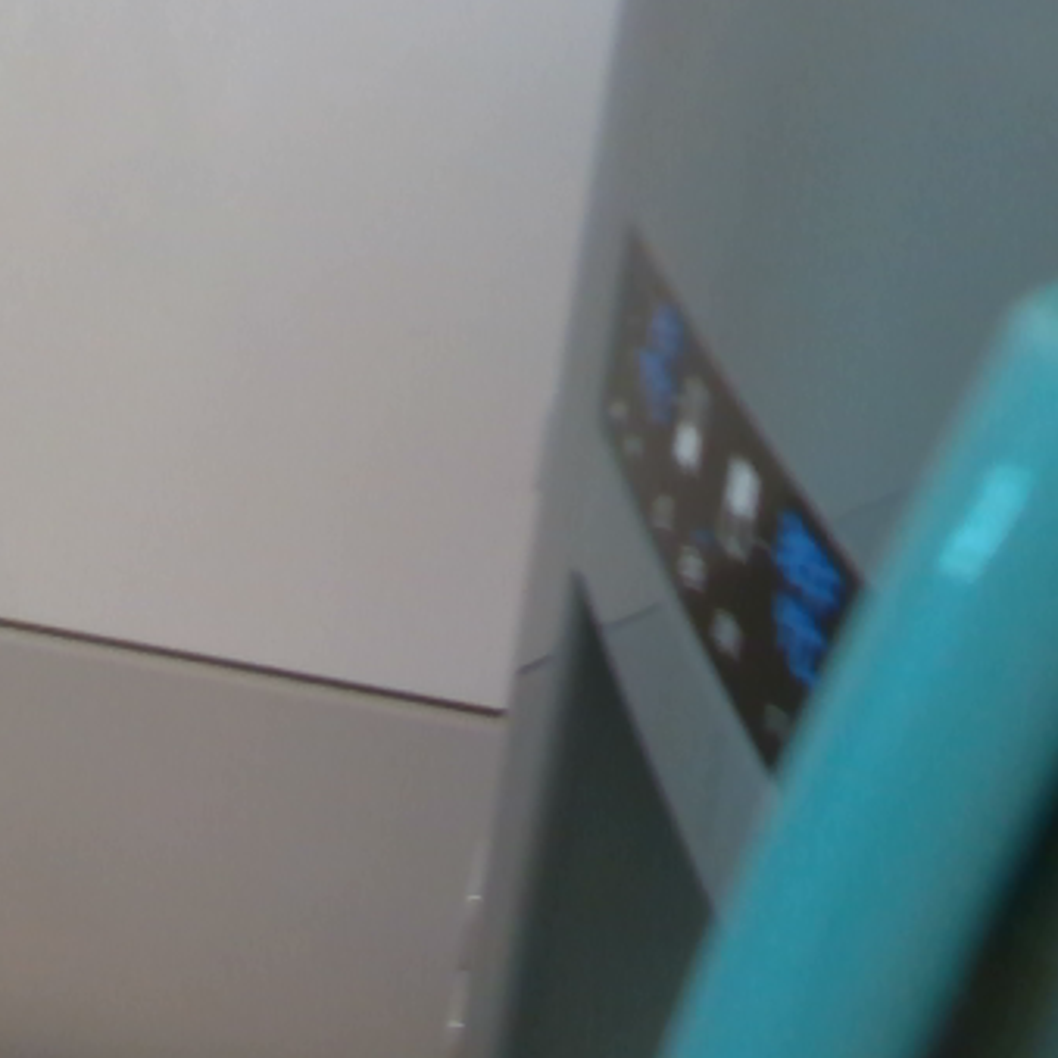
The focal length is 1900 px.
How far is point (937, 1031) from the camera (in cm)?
16.4
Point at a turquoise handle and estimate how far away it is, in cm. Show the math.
Pixel: (1003, 622)
Opposite edges: (796, 742), (1019, 855)
Apparent size = sqrt((1019 - 796)^2 + (855 - 742)^2) = 250 px
Actual size: about 1.9 cm
Distance from the camera = focal length * actual size / apparent size = 1900 * 1.9 / 250 = 14.4 cm
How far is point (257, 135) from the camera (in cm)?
47.0
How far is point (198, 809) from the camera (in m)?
0.579
